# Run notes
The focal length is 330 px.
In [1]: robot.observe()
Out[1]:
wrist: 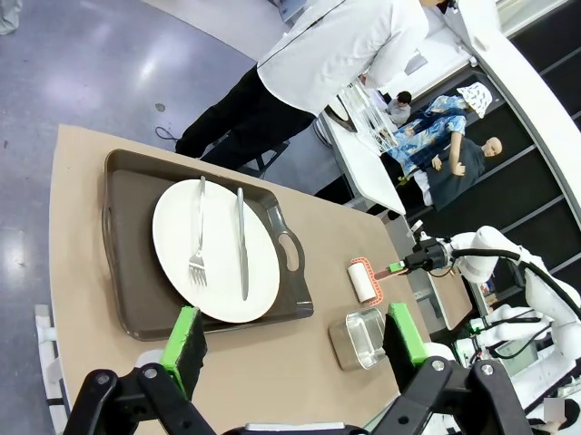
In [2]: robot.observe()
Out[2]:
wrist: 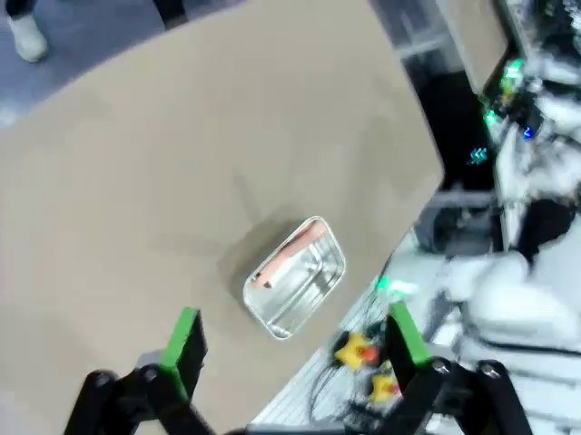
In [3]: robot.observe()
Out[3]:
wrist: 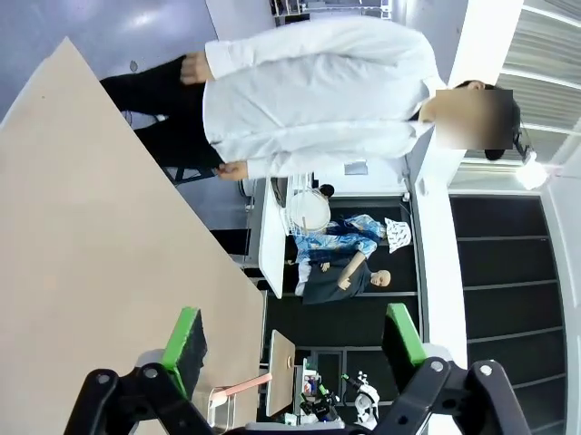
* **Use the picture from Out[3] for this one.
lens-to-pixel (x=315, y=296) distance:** 3.07m
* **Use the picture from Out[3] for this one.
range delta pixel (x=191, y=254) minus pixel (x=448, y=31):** -1.58m
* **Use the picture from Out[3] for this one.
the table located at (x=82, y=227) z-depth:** 0.34m
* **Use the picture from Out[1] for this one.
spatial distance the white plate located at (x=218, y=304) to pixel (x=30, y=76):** 1.48m
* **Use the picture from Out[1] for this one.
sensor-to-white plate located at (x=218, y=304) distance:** 0.48m
